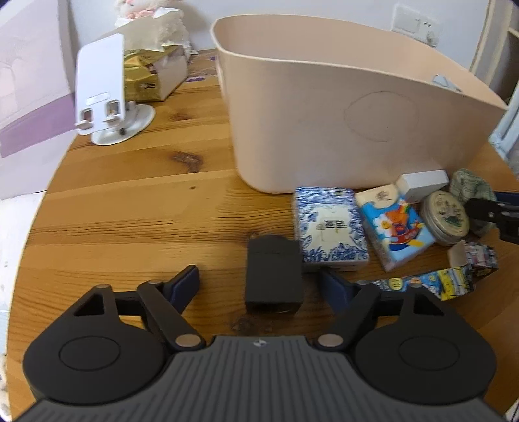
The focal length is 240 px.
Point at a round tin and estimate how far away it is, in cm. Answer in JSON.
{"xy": [446, 217], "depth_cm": 16.7}
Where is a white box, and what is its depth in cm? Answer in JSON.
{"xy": [421, 183], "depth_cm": 17.8}
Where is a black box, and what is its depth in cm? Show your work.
Position in the image: (273, 272)
Edges: (245, 274), (302, 274)
Size in the image = 302 - 245 = 57 px
Real size: about 3.2 cm
Depth = focal length * real size / size in the image = 240 * 3.2 / 57 = 13.5 cm
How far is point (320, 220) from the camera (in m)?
0.164
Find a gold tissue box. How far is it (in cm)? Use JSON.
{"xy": [152, 74], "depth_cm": 27.0}
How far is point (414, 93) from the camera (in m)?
0.111
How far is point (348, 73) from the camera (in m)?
0.102
